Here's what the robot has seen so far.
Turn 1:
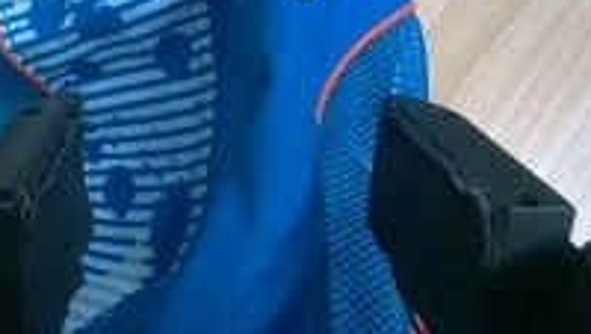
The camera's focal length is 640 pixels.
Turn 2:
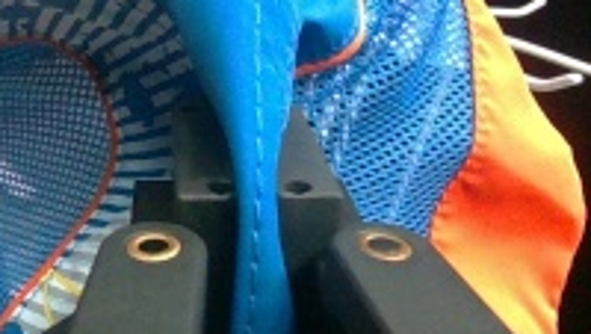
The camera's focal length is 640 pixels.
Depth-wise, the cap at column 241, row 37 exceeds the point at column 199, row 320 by 1.0 in.
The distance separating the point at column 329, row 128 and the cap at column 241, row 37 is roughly 2.0 in.
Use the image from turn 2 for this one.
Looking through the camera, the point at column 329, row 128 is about 5.4 in away.
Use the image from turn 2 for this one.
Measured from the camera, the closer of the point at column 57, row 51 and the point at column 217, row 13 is the point at column 217, row 13.
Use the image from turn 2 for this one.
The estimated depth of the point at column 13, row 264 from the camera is 4.7 in.
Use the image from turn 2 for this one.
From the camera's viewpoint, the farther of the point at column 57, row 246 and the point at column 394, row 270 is the point at column 57, row 246.
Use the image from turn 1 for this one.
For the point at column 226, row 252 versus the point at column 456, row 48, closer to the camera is the point at column 226, row 252.
